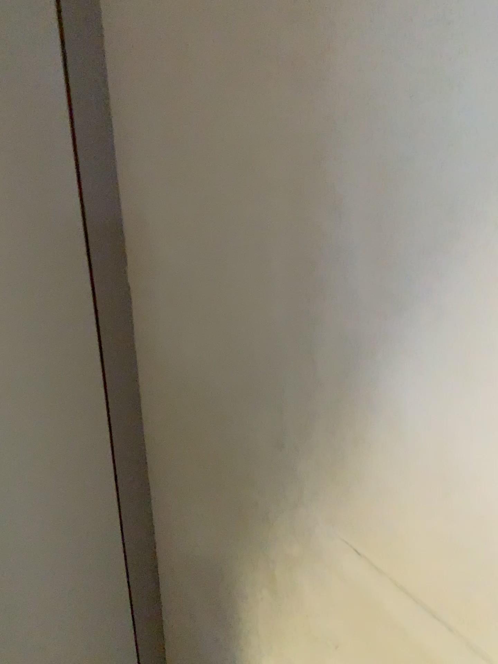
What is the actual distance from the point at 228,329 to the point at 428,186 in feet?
0.86

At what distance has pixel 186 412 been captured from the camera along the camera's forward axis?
0.64 meters

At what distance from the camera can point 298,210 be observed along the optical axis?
389 millimetres

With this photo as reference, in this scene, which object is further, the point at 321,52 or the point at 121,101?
the point at 121,101

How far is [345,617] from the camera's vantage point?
44 centimetres

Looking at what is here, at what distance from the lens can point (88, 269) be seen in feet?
2.25

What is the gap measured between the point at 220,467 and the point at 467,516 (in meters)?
0.32

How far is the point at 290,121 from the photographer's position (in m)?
0.38

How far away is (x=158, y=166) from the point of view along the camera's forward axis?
22.4 inches

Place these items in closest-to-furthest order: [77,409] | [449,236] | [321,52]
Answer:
[449,236]
[321,52]
[77,409]

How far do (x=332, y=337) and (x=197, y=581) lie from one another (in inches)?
19.4

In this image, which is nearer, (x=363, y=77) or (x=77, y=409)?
(x=363, y=77)

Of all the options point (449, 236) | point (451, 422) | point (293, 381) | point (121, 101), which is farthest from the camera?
point (121, 101)

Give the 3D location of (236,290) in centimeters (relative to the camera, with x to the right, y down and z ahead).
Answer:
(-1, -3, 49)

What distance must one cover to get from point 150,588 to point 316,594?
19.9 inches

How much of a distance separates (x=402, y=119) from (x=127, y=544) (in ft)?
2.48

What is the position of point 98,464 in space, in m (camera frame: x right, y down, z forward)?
(-0.21, 0.20, 0.77)

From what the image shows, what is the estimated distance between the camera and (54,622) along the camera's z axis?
31.5 inches

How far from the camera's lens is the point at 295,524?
1.57 ft

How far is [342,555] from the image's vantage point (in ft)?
1.40

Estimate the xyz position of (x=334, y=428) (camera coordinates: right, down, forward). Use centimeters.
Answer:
(6, 8, 40)

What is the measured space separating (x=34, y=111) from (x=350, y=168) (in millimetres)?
417
